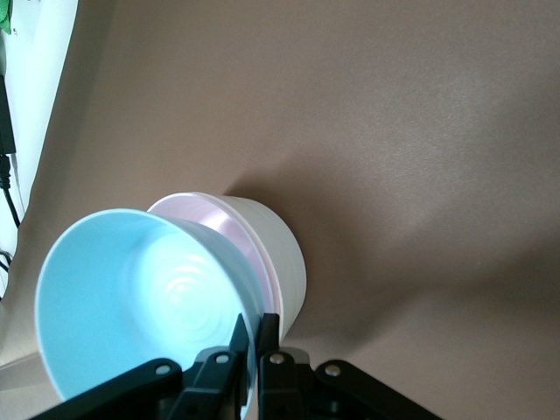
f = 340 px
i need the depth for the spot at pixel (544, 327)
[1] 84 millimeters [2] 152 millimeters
2
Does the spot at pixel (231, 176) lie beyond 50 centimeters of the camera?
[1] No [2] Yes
1
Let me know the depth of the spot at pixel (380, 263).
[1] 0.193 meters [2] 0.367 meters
1
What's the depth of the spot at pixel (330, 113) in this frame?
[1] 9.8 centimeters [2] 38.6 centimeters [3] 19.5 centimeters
3
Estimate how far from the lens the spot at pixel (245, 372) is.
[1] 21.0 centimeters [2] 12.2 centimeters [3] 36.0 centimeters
2
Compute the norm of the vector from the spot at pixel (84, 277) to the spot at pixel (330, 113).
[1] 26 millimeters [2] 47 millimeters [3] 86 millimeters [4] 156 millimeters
4
